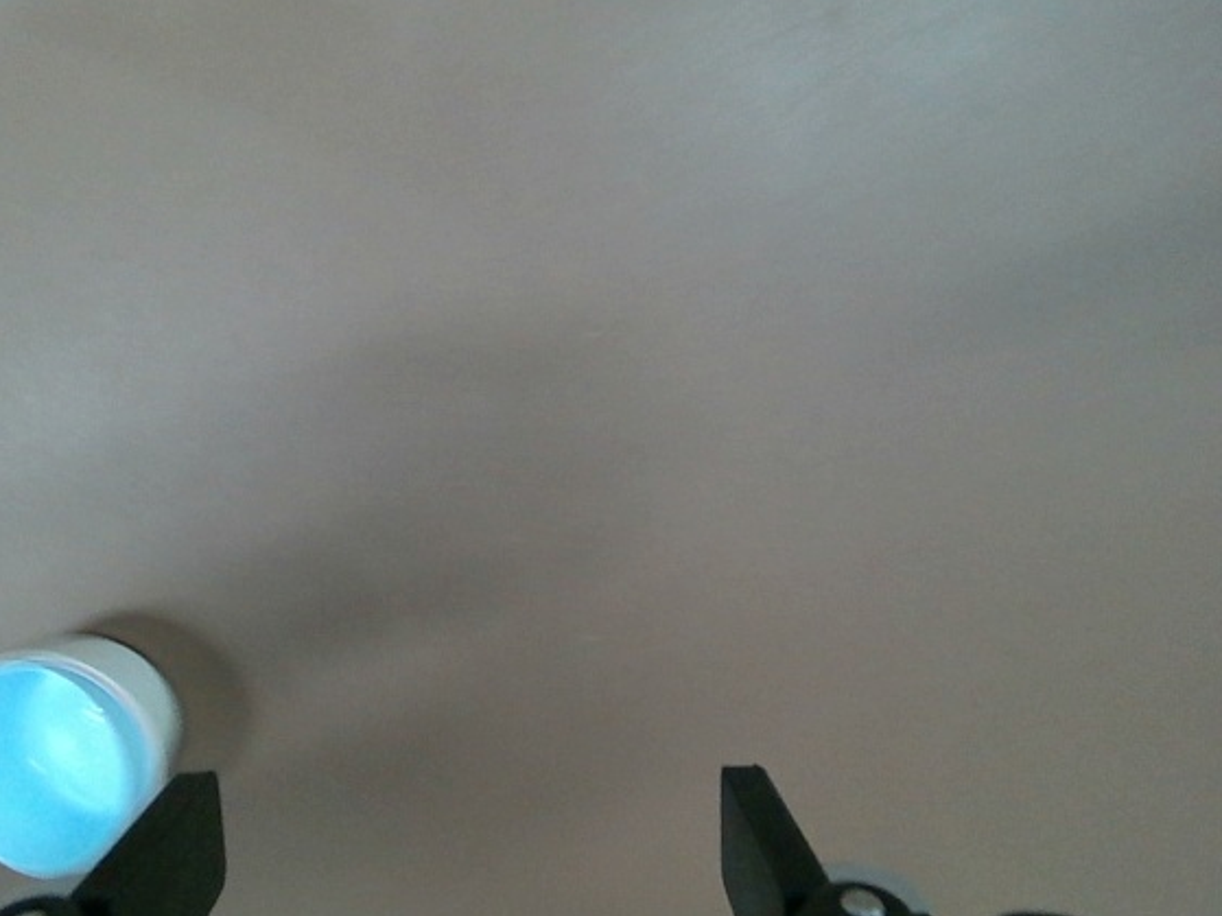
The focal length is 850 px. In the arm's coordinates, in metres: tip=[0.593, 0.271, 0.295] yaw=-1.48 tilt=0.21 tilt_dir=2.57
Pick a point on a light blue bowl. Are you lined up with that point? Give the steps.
Light blue bowl: pixel (49, 766)
Where the gripper would land: (573, 431)
Offset right in the picture ≈ -0.296 m
Offset up in the picture ≈ -0.190 m
Picture right, in the arm's axes = (cos(yaw), sin(yaw)) = (cos(-1.48), sin(-1.48)) = (0.091, -0.996)
Picture up, in the arm's axes = (-sin(yaw), cos(yaw)) = (0.996, 0.091)
Move = offset right · picture right + offset up · picture up = -0.296 · (0.091, -0.996) + (-0.190) · (0.996, 0.091) = (-0.216, 0.278) m
Target = tip + move = (0.593, 0.271) + (-0.216, 0.278) = (0.377, 0.549) m
Distance to move = √((-0.216)² + 0.278²) = 0.352 m
Lined up (within 0.02 m)? 0.352 ≥ 0.02, so no
